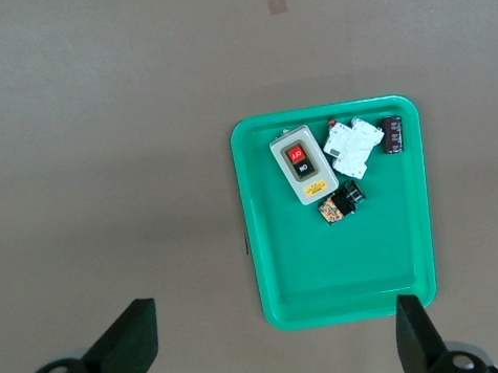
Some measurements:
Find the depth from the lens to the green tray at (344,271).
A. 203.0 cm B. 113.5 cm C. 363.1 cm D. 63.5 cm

D.

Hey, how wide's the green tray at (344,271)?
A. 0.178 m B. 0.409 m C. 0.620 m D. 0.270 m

D.

